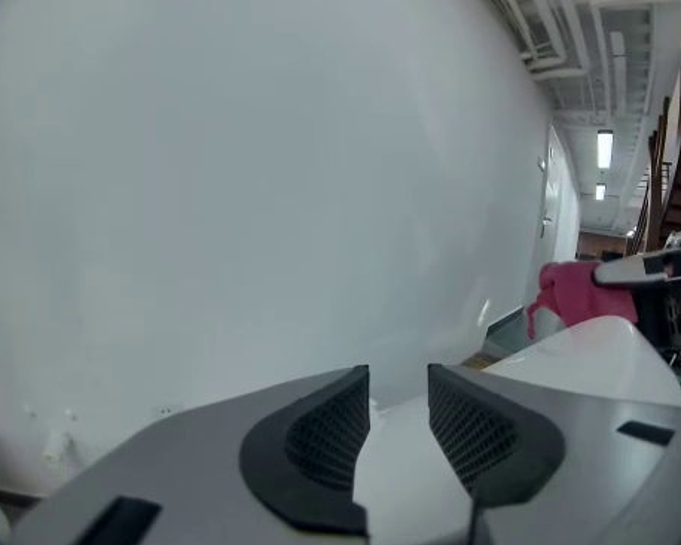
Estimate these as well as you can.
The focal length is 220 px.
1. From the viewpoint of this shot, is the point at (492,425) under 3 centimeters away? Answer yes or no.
No
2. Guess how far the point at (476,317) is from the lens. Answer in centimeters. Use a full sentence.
Looking through the camera, the point at (476,317) is about 112.8 centimeters away.
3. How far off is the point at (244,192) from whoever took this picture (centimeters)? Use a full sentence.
Along the camera's viewing axis, the point at (244,192) is 46.2 centimeters out.
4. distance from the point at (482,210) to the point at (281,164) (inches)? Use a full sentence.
Going straight from the point at (482,210) to the point at (281,164) covers 37.3 inches.
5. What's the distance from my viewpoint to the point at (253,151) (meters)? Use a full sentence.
From the lens, the point at (253,151) is about 0.445 meters away.
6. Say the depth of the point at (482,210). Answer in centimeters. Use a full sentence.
Looking through the camera, the point at (482,210) is about 93.4 centimeters away.
